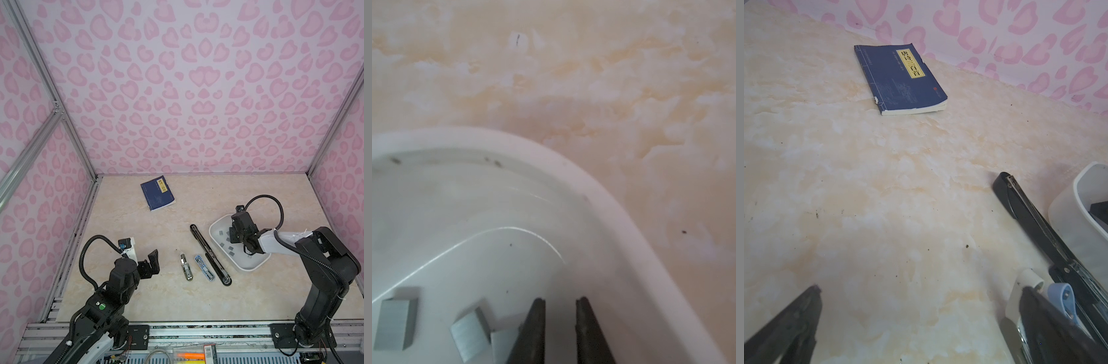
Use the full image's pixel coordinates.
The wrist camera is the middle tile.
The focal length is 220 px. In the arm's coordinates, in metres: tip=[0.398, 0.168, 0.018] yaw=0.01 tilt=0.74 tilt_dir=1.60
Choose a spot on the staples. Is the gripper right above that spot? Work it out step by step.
Staples: pixel (503, 349)
Going straight down, the gripper lands at: (557, 307)
Gap right in the picture ~ -0.024 m
Gap up in the picture ~ -0.016 m
Picture right, in the arm's axes = (cos(yaw), sin(yaw)) = (cos(0.01), sin(0.01)) = (1.000, 0.010)
Picture up, in the arm's axes = (-sin(yaw), cos(yaw)) = (-0.010, 1.000)
Move = gap right * picture right + gap up * picture up = -0.024 * (1.000, 0.010) + (-0.016) * (-0.010, 1.000) = (-0.024, -0.016) m
New position = tip + move = (0.398, 0.168) + (-0.024, -0.016) = (0.374, 0.152) m
Distance to move = sqrt((-0.024)**2 + (-0.016)**2) = 0.029 m
Lined up (within 0.02 m)? 0.029 >= 0.02, so no
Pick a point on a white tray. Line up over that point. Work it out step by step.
White tray: pixel (485, 139)
Going straight down, the gripper lands at: (557, 307)
Gap right in the picture ~ -0.016 m
Gap up in the picture ~ 0.046 m
Picture right, in the arm's axes = (cos(yaw), sin(yaw)) = (cos(0.01), sin(0.01)) = (1.000, 0.010)
Picture up, in the arm's axes = (-sin(yaw), cos(yaw)) = (-0.010, 1.000)
Move = gap right * picture right + gap up * picture up = -0.016 * (1.000, 0.010) + 0.046 * (-0.010, 1.000) = (-0.016, 0.046) m
New position = tip + move = (0.398, 0.168) + (-0.016, 0.046) = (0.382, 0.214) m
Distance to move = sqrt((-0.016)**2 + 0.046**2) = 0.049 m
Lined up to begin with (within 0.02 m)? 0.049 >= 0.02, so no
